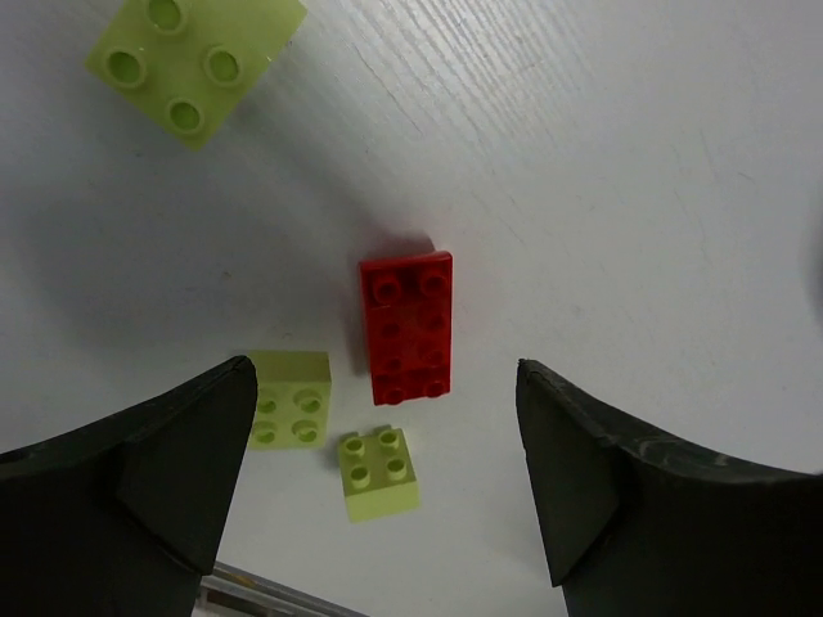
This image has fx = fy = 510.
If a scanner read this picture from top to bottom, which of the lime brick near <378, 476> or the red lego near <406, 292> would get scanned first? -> the red lego
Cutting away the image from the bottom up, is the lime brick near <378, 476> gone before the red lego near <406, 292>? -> yes
